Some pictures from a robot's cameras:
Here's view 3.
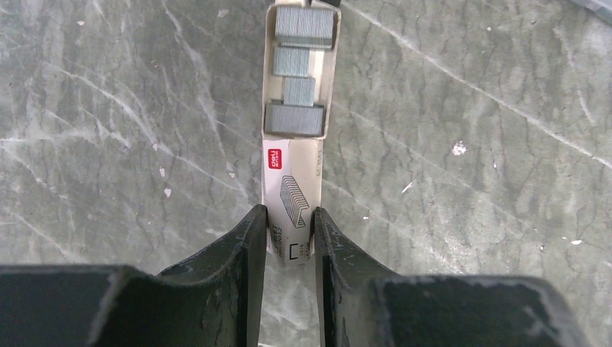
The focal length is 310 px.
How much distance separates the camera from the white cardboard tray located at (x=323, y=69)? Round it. 0.14 meters
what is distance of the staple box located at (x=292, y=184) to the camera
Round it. 0.13 meters
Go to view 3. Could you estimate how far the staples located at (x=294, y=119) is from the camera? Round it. 0.14 meters
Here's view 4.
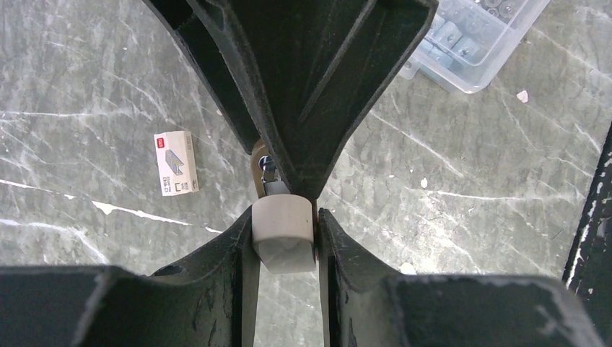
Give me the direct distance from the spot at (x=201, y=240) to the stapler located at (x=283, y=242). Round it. 0.21 meters
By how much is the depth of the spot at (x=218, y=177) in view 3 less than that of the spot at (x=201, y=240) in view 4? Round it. 0.13 meters
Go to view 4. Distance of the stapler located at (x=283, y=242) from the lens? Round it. 0.11 meters
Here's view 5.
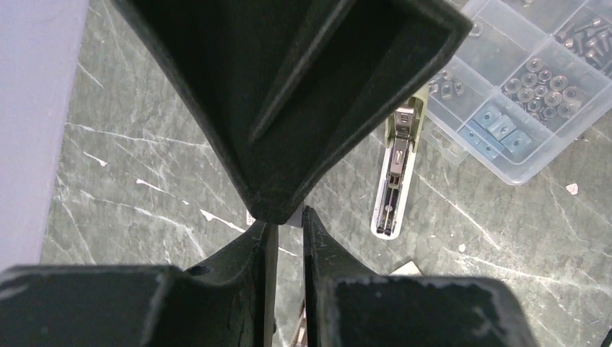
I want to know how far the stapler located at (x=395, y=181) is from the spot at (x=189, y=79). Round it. 0.26 meters
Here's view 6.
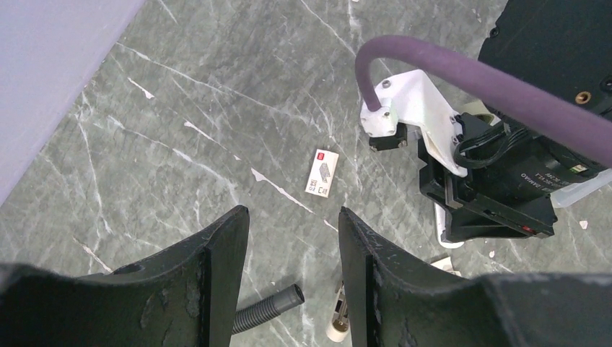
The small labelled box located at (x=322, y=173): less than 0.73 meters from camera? Yes
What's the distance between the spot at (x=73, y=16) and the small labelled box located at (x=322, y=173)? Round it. 0.38 meters
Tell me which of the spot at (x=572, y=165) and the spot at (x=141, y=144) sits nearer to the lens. The spot at (x=572, y=165)
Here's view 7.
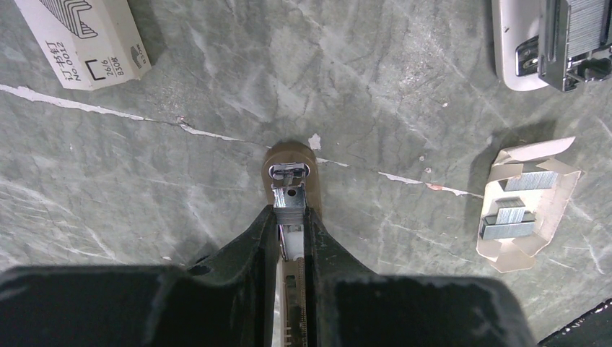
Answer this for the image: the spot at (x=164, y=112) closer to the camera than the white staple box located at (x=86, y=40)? No
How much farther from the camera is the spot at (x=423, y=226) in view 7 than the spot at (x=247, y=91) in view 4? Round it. 0.10 meters
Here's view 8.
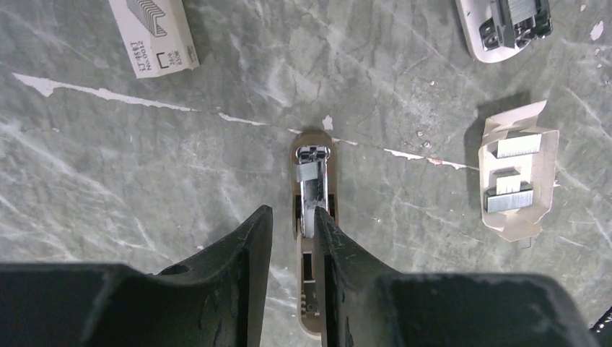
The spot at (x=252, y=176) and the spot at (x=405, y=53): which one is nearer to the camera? The spot at (x=405, y=53)
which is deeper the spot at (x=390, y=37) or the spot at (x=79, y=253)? The spot at (x=79, y=253)
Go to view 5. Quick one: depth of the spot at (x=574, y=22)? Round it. 0.26 meters
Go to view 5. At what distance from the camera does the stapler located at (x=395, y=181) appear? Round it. 0.30 meters
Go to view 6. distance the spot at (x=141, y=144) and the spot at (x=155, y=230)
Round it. 0.12 meters
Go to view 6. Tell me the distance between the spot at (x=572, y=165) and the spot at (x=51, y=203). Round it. 0.57 meters
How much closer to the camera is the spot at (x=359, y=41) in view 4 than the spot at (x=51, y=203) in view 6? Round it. 0.33 meters
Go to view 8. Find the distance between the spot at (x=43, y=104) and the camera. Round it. 0.18 meters
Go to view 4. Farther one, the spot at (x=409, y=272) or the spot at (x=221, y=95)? The spot at (x=409, y=272)
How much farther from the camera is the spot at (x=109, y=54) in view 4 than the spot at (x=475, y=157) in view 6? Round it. 0.08 meters
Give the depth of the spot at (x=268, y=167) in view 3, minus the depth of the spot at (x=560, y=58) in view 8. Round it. -0.03 meters
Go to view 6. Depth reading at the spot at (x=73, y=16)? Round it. 0.39 meters
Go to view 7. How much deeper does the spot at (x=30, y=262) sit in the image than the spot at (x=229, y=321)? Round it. 0.15 meters
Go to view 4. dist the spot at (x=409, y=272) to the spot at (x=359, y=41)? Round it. 0.23 meters
